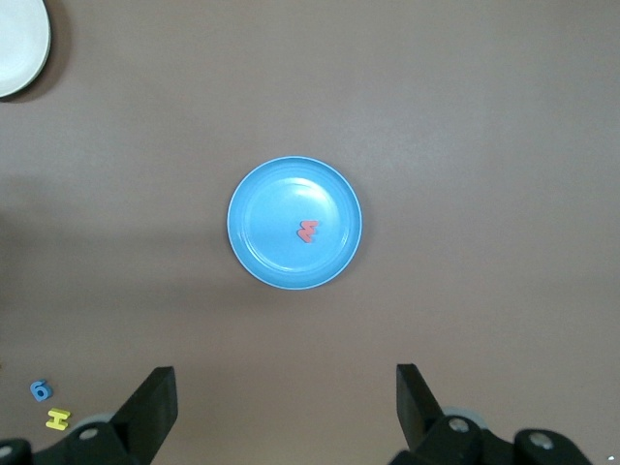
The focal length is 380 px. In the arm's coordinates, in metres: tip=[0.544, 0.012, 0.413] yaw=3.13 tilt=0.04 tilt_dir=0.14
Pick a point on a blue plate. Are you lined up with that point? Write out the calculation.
Blue plate: at (294, 210)
Spot straight below the gripper: (312, 240)
Error right in the image: about -0.027 m
Error up in the image: about 0.047 m
Image right, in the arm's axes = (cos(yaw), sin(yaw)) = (cos(3.13), sin(3.13)) = (-1.000, 0.012)
Image up, in the arm's axes = (-sin(yaw), cos(yaw)) = (-0.012, -1.000)
Move = error right * image right + error up * image up = -0.027 * (-1.000, 0.012) + 0.047 * (-0.012, -1.000) = (0.026, -0.047) m
Target = tip + move = (0.544, 0.012) + (0.026, -0.047) = (0.570, -0.035) m
Length of the move = sqrt(0.026^2 + (-0.047)^2) = 0.054 m
Lined up (within 0.02 m)? 0.054 >= 0.02, so no
